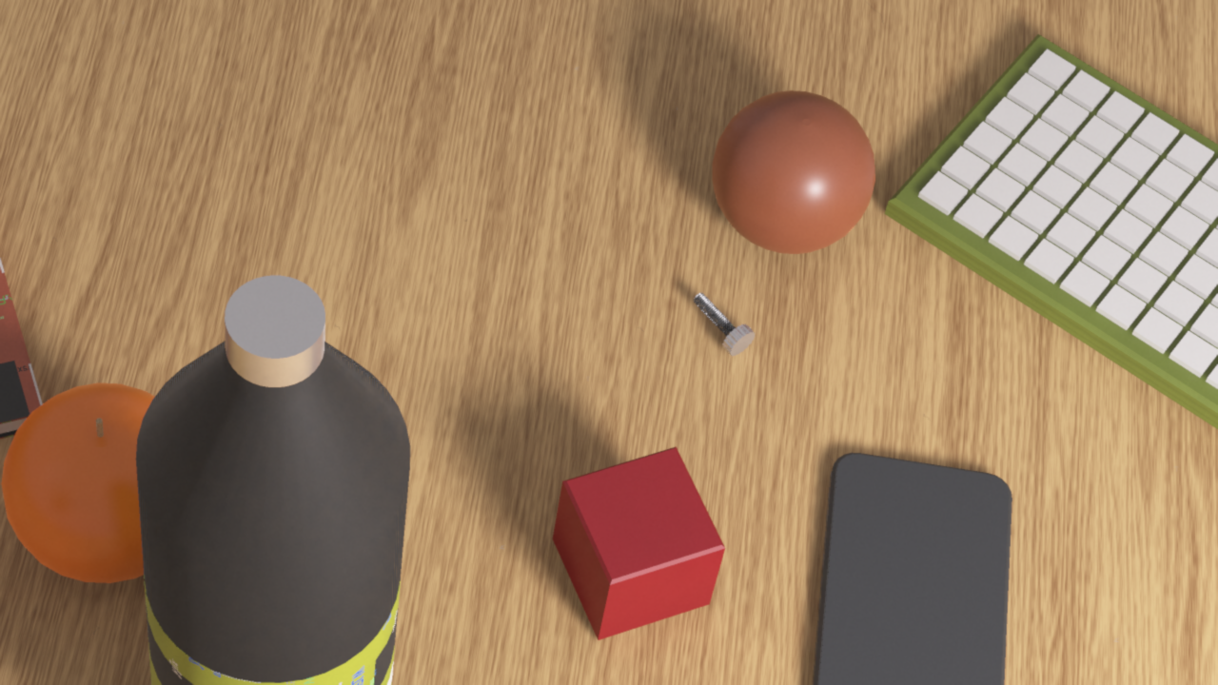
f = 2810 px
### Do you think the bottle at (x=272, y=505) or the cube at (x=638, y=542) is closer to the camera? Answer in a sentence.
Comparing the bottle at (x=272, y=505) and the cube at (x=638, y=542), the smaller distance from the camera belongs to the bottle.

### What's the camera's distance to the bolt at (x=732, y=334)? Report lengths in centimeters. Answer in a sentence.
Looking through the camera, the bolt at (x=732, y=334) is about 121.4 centimetres away.

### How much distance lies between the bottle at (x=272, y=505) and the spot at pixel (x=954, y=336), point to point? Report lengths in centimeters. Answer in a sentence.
As the crow flies, the bottle at (x=272, y=505) to the spot at pixel (x=954, y=336) is 45.7 centimetres.

